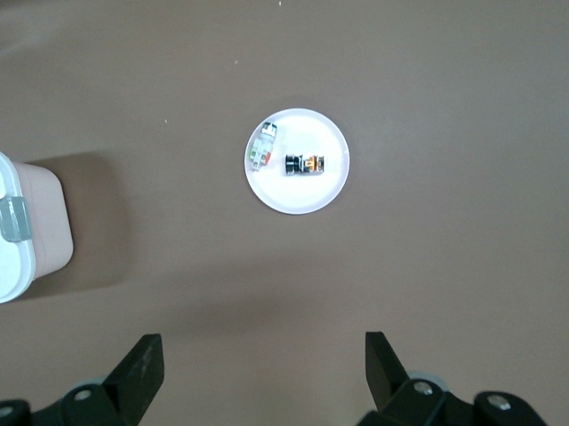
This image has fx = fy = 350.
Tell me how wide the plate at pixel 307,133 is. Answer in cm. Digits only. -> 18.4
Estimate the camera's range to the plate at pixel 307,133. Answer in cm. Digits only. -> 61.4
